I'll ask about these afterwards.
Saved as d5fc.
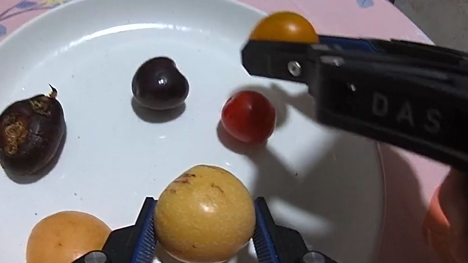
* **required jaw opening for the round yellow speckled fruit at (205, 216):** 4 cm
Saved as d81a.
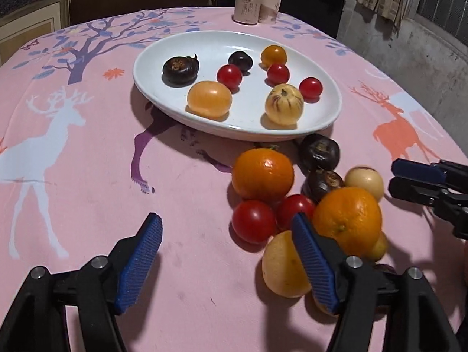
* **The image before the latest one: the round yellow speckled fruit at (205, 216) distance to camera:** 10 cm
